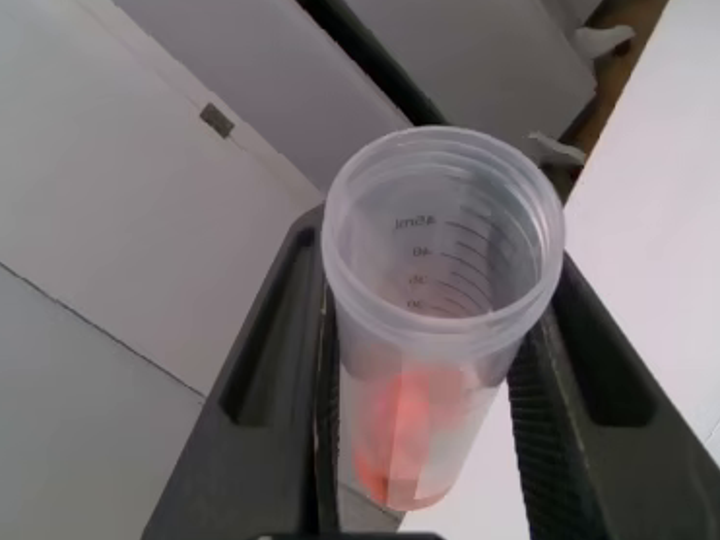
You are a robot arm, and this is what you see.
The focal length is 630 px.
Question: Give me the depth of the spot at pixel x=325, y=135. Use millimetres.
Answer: 1067

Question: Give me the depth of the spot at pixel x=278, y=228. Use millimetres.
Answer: 876

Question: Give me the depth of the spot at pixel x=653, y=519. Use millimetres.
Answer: 67

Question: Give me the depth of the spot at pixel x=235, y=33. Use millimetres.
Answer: 965

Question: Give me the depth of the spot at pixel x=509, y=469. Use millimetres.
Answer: 362

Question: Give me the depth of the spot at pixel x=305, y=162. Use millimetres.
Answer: 1085

